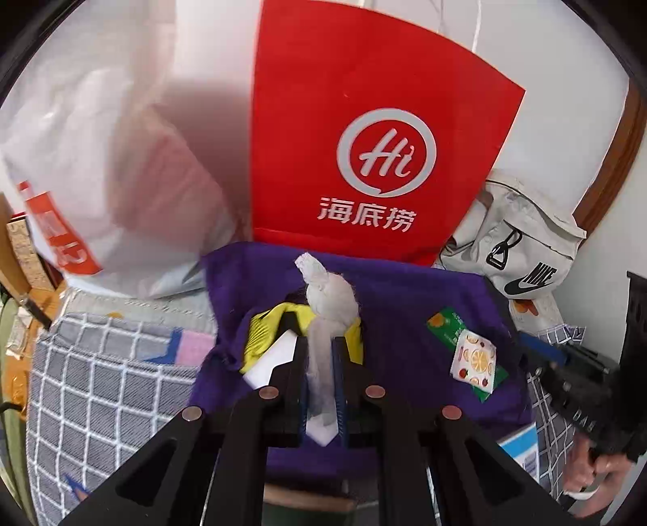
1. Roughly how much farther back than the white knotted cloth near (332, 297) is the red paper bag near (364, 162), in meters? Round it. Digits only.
0.06
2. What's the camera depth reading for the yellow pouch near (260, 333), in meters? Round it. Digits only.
0.20
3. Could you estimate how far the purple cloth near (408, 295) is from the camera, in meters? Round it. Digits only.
0.29
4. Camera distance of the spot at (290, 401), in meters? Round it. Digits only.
0.07
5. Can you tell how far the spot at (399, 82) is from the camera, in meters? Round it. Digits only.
0.13
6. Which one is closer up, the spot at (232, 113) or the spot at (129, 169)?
spot at (129, 169)
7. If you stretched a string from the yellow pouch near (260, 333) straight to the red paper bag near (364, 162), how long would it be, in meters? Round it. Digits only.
0.17
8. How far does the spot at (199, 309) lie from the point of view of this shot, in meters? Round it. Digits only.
0.24
